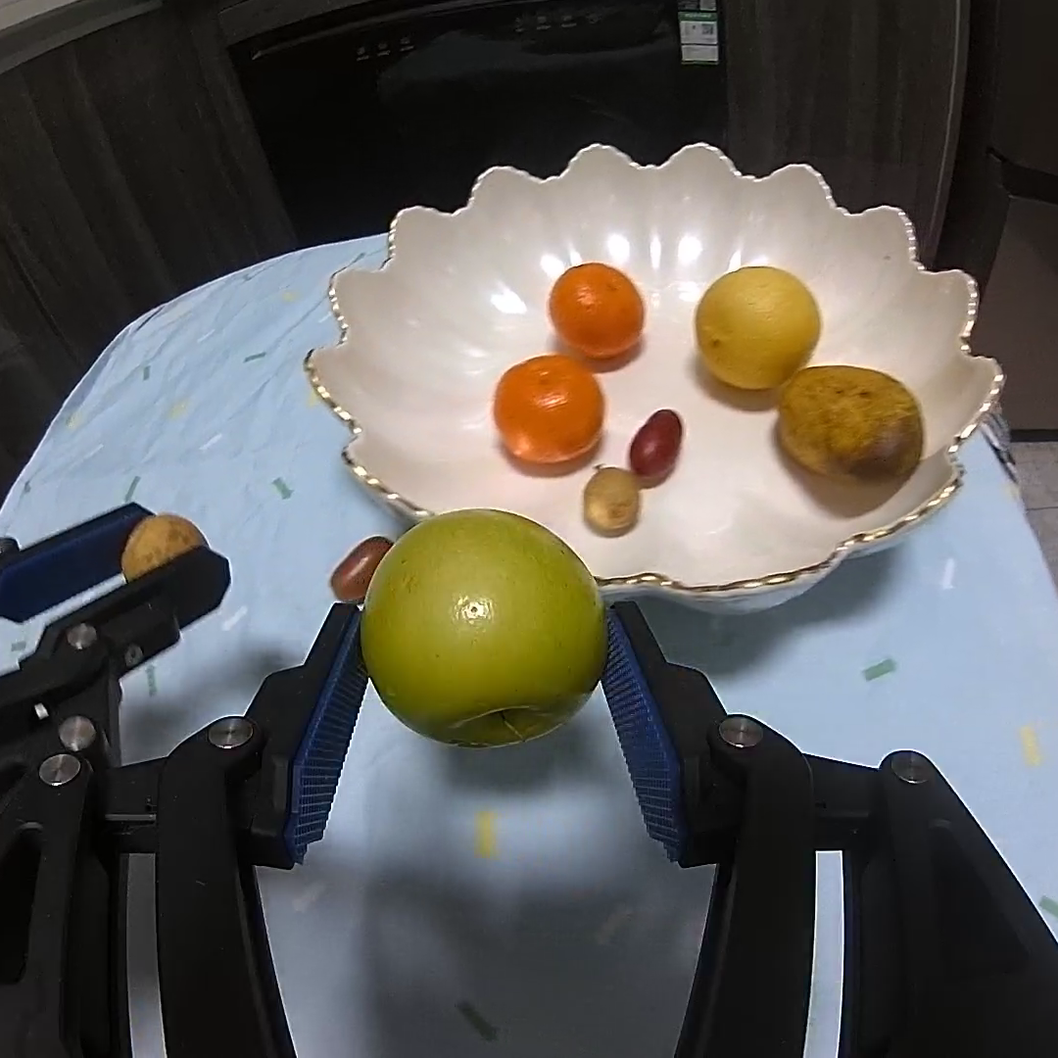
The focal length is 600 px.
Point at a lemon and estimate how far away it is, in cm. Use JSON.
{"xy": [759, 321], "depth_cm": 22.1}
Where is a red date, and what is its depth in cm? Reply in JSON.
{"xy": [656, 445], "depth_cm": 22.7}
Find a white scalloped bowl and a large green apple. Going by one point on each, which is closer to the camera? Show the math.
White scalloped bowl: pixel (738, 529), depth ≈ 21.0 cm
Large green apple: pixel (482, 622), depth ≈ 9.6 cm
Compare the depths: 9.6 < 21.0
Closer: large green apple
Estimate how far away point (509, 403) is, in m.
0.237
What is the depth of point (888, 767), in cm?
6.3
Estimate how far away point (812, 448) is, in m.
0.198
